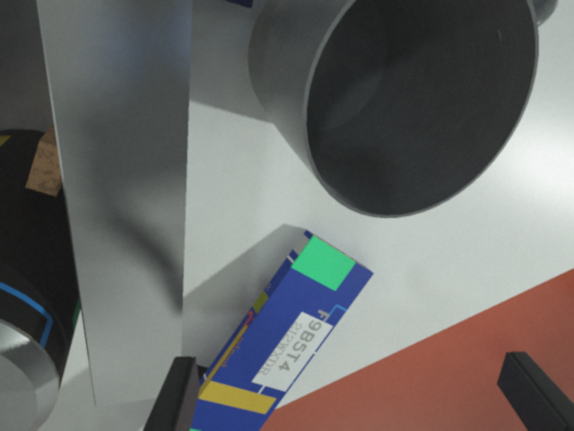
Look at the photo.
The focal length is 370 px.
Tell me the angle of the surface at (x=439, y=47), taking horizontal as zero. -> 89°
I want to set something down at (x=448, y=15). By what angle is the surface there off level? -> 89°
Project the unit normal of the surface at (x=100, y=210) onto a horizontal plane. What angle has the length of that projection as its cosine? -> 90°
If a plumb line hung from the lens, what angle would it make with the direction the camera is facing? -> 35°
